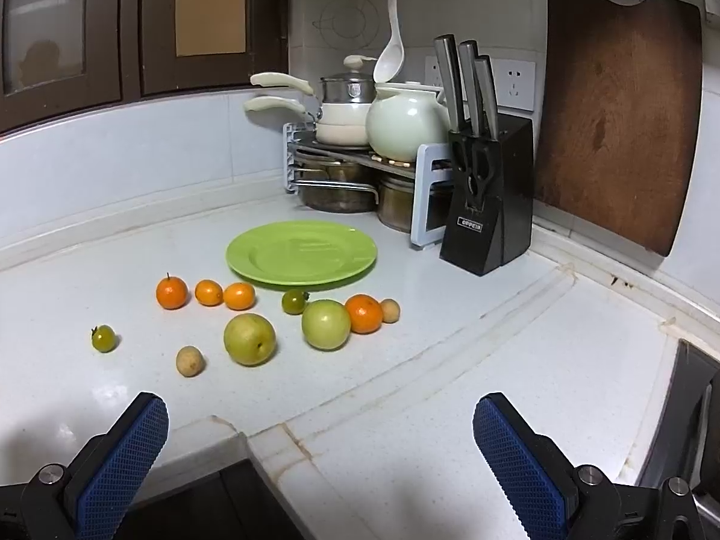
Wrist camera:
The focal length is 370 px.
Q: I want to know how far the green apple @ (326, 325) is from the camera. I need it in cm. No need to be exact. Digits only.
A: 35
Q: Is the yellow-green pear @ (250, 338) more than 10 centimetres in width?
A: no
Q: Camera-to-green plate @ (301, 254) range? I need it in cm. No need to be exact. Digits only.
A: 55
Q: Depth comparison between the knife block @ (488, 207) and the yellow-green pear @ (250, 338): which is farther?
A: knife block
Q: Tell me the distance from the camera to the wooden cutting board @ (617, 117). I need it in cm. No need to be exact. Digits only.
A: 37
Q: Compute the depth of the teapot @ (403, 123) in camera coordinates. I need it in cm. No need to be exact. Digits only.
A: 51
